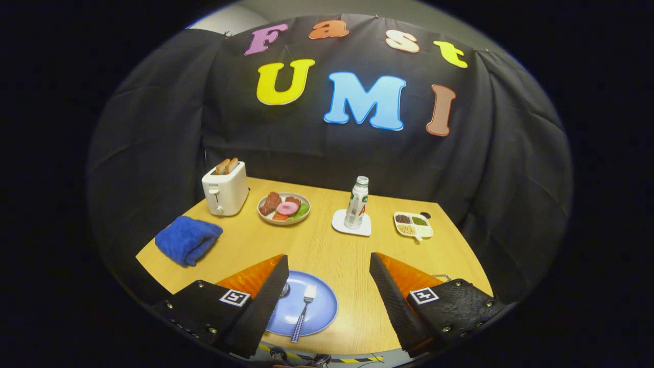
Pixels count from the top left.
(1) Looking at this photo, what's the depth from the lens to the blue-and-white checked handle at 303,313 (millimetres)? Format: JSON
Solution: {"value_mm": 254}
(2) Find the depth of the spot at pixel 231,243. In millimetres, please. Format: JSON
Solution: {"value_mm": 431}
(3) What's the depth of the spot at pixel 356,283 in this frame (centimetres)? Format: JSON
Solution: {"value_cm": 35.2}
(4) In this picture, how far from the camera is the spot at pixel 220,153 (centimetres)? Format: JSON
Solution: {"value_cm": 88.6}
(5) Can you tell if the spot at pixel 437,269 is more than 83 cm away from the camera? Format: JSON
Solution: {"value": false}
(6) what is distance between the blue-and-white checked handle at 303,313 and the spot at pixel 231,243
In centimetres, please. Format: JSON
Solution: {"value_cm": 32.5}
